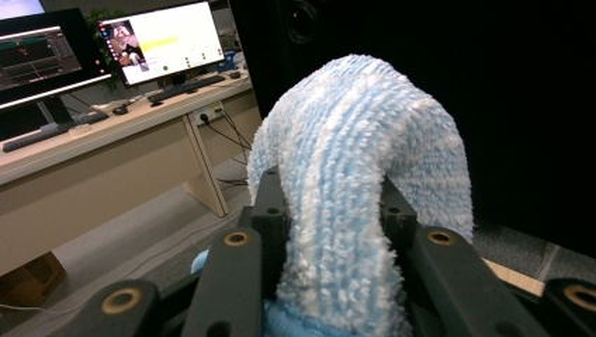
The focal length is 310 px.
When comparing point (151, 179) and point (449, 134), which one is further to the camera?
point (151, 179)

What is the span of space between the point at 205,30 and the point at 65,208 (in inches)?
47.85

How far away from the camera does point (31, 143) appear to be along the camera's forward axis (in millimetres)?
1366

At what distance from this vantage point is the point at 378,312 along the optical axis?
67mm

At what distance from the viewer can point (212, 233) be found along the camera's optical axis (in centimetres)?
176.3

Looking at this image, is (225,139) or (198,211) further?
(198,211)

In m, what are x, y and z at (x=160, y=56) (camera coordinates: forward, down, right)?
(1.750, -0.649, -0.789)

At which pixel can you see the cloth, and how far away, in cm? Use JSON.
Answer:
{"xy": [352, 183], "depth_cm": 7.7}

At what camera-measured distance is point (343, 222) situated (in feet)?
0.243

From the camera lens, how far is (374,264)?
0.231 ft

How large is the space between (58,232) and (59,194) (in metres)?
0.178

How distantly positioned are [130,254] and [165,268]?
32.8 cm

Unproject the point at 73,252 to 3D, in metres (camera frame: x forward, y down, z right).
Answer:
(1.884, 0.516, -1.395)

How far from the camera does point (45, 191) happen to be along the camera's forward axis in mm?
1263

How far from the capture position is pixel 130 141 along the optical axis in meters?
1.424

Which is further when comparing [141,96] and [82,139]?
[141,96]

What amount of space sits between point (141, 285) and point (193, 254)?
171.7cm

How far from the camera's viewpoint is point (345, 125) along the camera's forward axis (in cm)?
8.4
